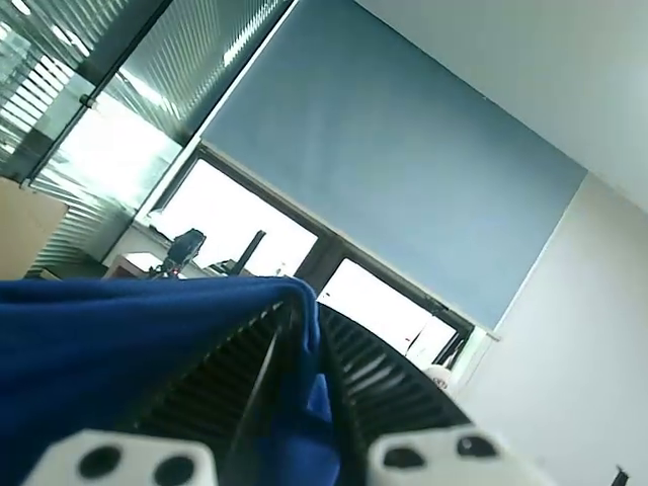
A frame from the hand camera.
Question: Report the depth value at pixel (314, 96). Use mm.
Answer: approximately 2551 millimeters

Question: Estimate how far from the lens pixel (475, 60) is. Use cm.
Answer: approximately 237.0 centimeters

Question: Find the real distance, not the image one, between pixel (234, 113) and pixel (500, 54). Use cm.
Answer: approximately 140.2 centimeters

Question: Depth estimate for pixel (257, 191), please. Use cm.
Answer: approximately 263.7 centimeters

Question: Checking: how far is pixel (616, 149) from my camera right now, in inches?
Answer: approximately 94.7 inches

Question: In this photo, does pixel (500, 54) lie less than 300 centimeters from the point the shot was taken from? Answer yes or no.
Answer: yes

